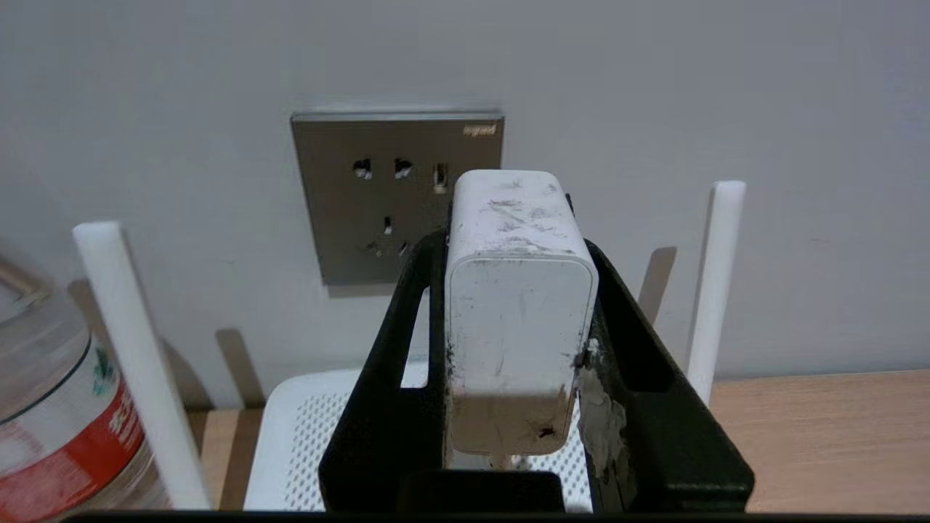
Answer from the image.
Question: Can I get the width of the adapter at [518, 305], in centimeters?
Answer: roughly 2.9cm

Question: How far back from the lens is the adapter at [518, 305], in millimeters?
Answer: roughly 93mm

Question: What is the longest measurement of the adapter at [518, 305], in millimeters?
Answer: roughly 69mm

